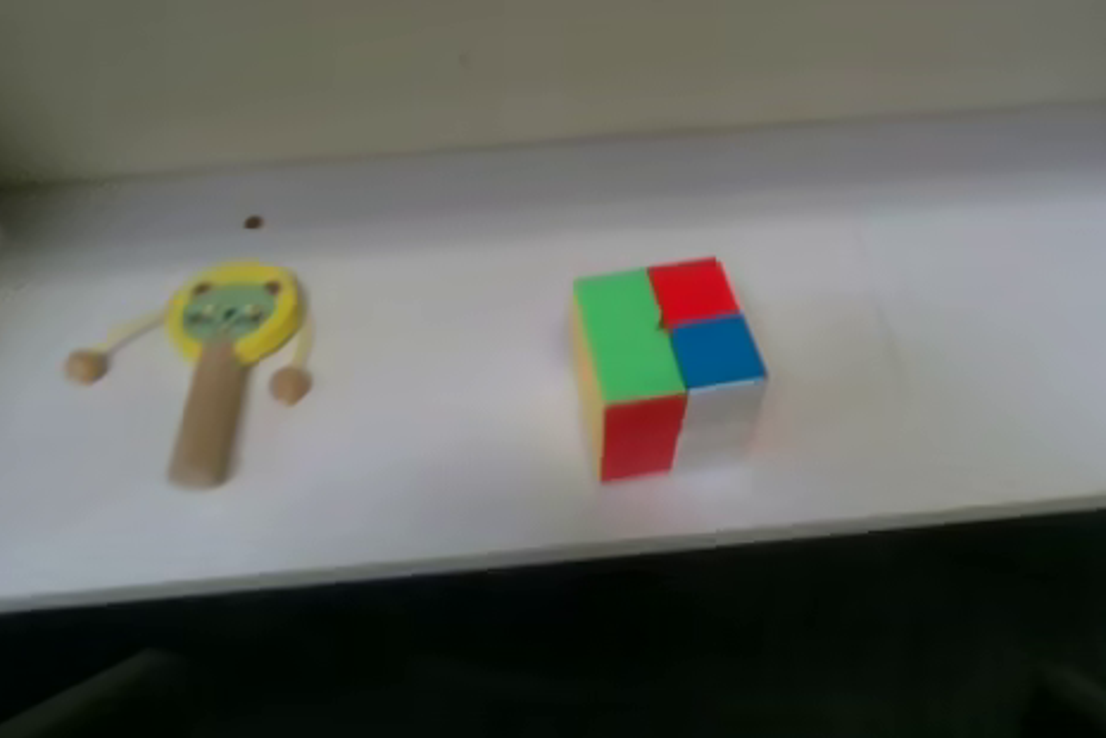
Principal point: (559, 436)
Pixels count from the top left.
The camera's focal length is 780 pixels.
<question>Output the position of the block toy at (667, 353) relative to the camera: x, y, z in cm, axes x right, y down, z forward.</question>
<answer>3.3, -2.5, 23.9</answer>
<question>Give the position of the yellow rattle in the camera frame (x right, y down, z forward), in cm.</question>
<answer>-12.6, -4.8, 30.2</answer>
